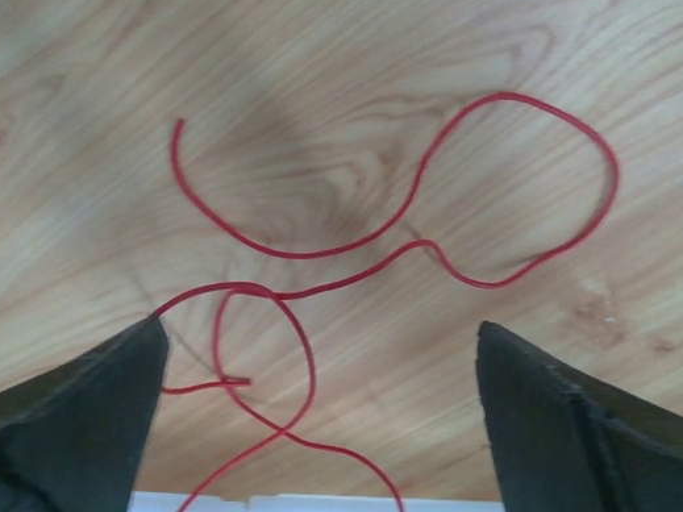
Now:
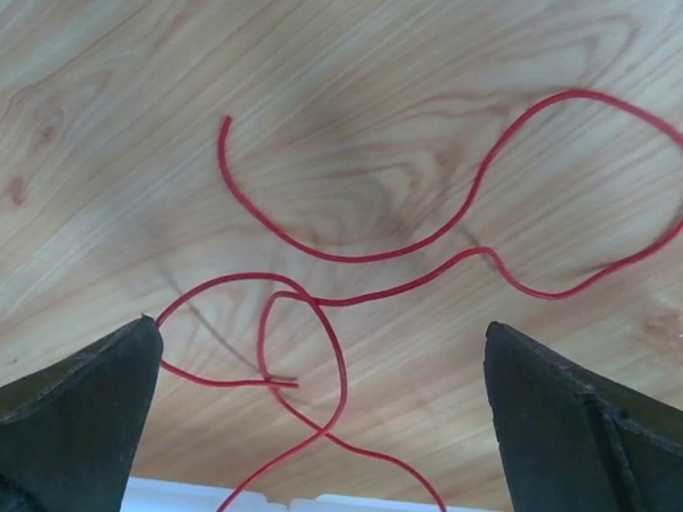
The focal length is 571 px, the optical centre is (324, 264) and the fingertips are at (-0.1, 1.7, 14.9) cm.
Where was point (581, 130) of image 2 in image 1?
[509, 130]
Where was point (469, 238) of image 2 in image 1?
[412, 233]
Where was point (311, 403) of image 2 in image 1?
[266, 401]
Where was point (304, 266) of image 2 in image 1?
[257, 263]
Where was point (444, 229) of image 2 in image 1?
[388, 224]
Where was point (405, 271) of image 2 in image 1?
[355, 266]
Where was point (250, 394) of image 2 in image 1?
[206, 395]
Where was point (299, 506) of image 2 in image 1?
[258, 503]
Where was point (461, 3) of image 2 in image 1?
[397, 13]
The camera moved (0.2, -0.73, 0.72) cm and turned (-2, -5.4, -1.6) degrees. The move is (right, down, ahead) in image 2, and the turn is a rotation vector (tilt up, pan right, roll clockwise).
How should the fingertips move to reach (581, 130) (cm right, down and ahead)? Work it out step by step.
In image 1: (509, 130)
Lens distortion: small
With the camera's turn undone = (509, 130) rotated by (2, 5.4, 1.6) degrees = (577, 110)
Parallax in y = 110 - 130 = -20 px
Pixels from centre = 110 - 264 = -154 px
Depth = (focal length · move down - pixels from centre · move ahead) / parallax = (571 · (-0.73) - (-154) · 0.72) / (-20) = (-416.83 - (-110.88)) / (-20) = -305.95 / (-20) = 15.3 cm
Right of the camera = (x - centre x) · depth / focal length = (581 - 324) · 15.3 / 571 = 6.9 cm
Down from the camera = (y - centre y) · depth / focal length = (130 - 264) · 15.3 / 571 = -3.6 cm
Offset = (right, down, depth) - fingertips = (6.9, -3.6, 15.3) - (-0.1, 1.7, 14.9) = (7.0, -5.3, 0.4) cm
If I closed now, would that point be between the fingertips? no
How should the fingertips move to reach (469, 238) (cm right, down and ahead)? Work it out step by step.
In image 1: (412, 233)
Lens distortion: small
With the camera's turn undone = (412, 233) rotated by (2, 5.4, 1.6) degrees = (470, 215)
Parallax in y = 215 - 238 = -23 px
Pixels from centre = 215 - 264 = -49 px
Depth = (focal length · move down - pixels from centre · move ahead) / parallax = (571 · (-0.73) - (-49) · 0.72) / (-23) = (-416.83 - (-35.28)) / (-23) = -381.55 / (-23) = 16.6 cm
Right of the camera = (x - centre x) · depth / focal length = (469 - 324) · 16.6 / 571 = 4.2 cm
Down from the camera = (y - centre y) · depth / focal length = (238 - 264) · 16.6 / 571 = -0.8 cm
Offset = (right, down, depth) - fingertips = (4.2, -0.8, 16.6) - (-0.1, 1.7, 14.9) = (4.3, -2.5, 1.7) cm
If I closed now, would that point be between the fingertips? no
